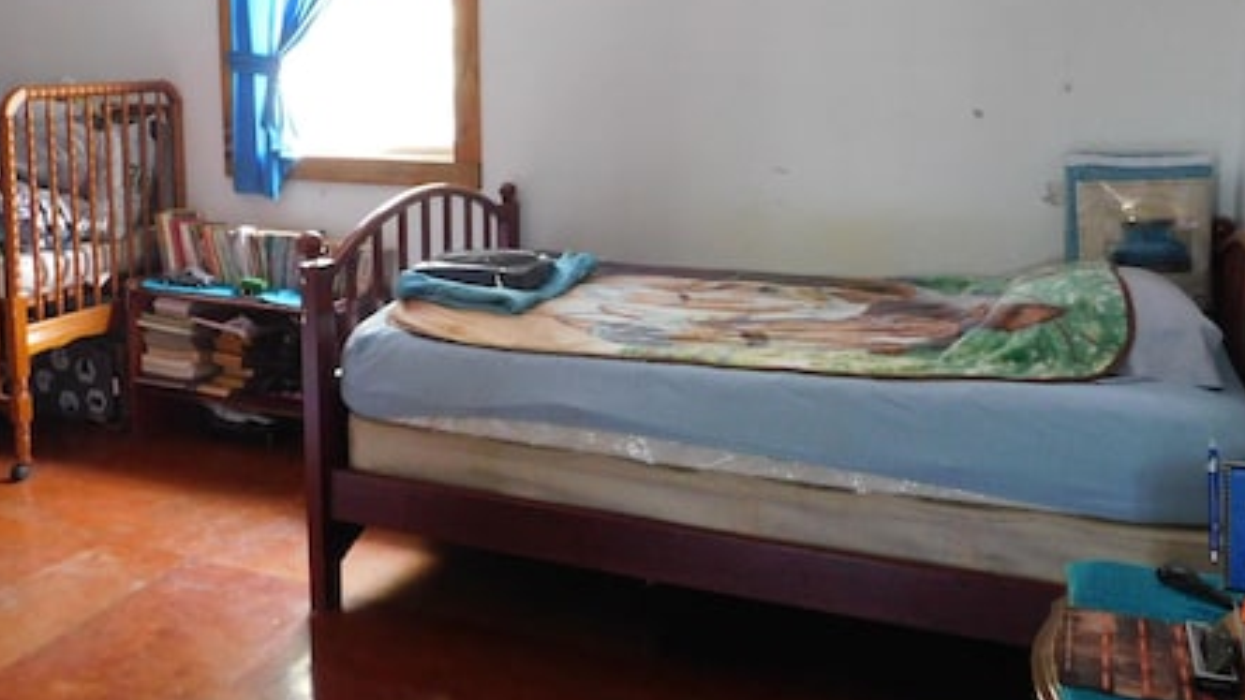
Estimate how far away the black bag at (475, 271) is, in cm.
298.9
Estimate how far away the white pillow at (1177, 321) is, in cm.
218.6
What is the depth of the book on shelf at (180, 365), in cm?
377.9
